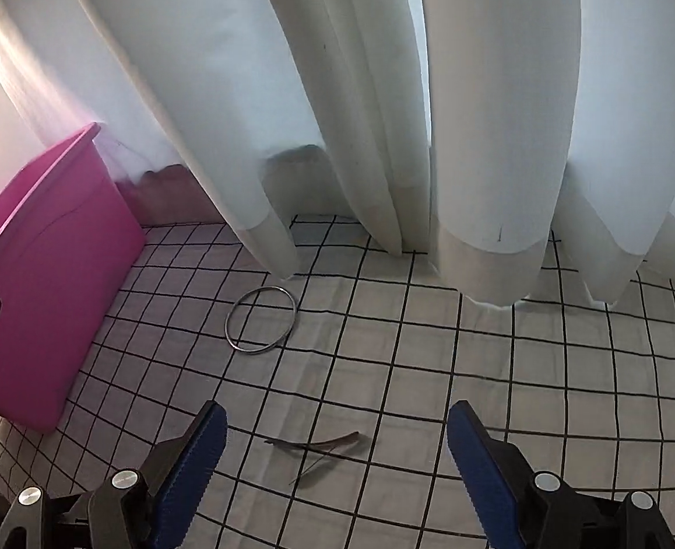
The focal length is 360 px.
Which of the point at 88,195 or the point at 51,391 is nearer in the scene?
the point at 51,391

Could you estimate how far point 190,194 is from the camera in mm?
422

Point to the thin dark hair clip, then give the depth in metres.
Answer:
[318,448], 0.240 metres

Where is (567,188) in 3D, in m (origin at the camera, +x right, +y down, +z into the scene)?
(0.208, -0.086, 0.274)

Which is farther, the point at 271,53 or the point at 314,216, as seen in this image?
the point at 314,216

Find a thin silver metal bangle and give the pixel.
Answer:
[261,320]

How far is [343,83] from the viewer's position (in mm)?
208

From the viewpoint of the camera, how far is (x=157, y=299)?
0.376 m

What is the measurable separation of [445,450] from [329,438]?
0.085m

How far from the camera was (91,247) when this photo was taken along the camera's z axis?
0.352 metres

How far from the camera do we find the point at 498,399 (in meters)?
0.235

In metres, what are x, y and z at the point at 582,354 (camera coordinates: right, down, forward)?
(0.200, 0.058, 0.238)

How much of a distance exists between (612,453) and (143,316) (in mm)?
472

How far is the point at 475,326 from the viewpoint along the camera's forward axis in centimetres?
27.7

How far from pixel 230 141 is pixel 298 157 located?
0.099 m

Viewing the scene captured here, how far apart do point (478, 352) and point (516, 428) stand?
6.8 centimetres

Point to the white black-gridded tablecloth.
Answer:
(569, 392)

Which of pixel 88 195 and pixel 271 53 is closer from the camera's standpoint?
pixel 271 53

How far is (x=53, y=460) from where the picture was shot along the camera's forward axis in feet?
0.877

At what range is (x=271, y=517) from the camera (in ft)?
0.694

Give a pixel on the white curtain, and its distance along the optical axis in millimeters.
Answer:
[336,100], 219 millimeters
